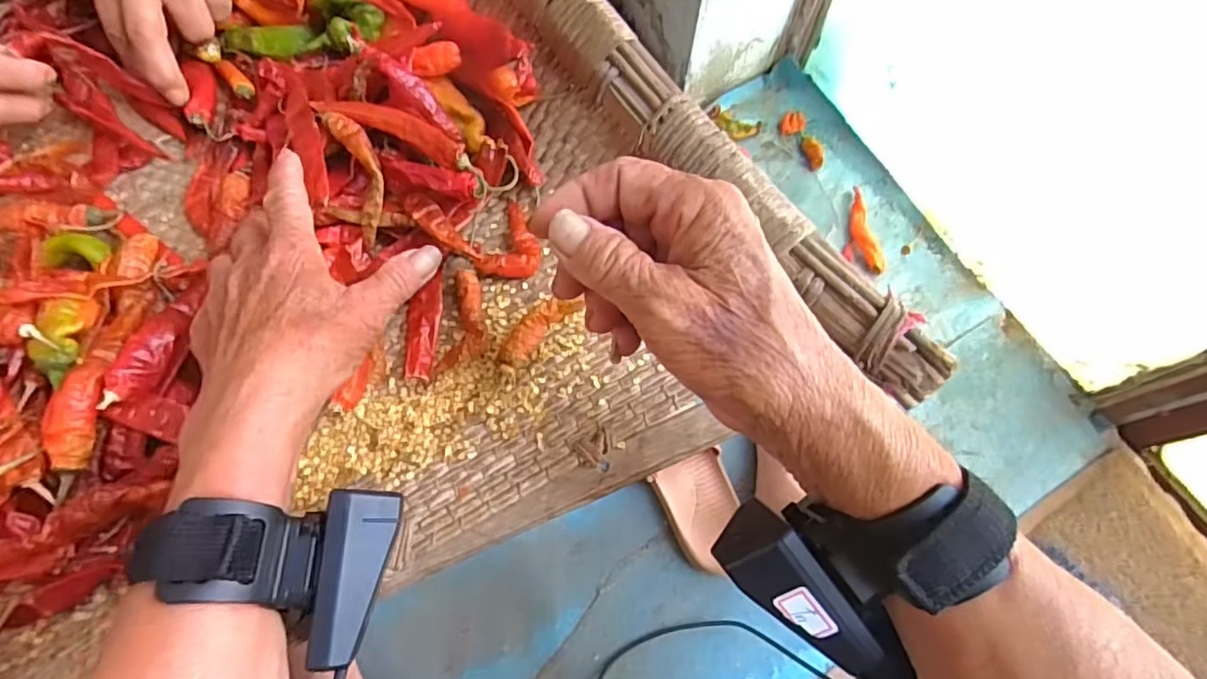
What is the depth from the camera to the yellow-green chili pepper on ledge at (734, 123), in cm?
89.4
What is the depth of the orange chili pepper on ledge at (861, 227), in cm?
84.1
